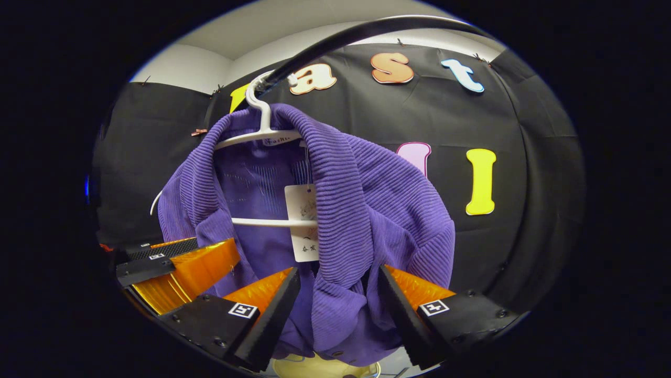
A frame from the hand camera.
Q: How far does the garment at (x=367, y=199) lie from the point of view of this shot? In millimetres, please. Write "none" for anything that's not in the picture.
A: The camera is 142 millimeters from the garment at (x=367, y=199).
Q: Give me the depth of pixel (x=421, y=186). In millimetres, please.
A: 138 millimeters, roughly.
Q: Q: distance between pixel (x=277, y=164) and pixel (x=269, y=230)? In millimetres, please.
A: ~76 millimeters
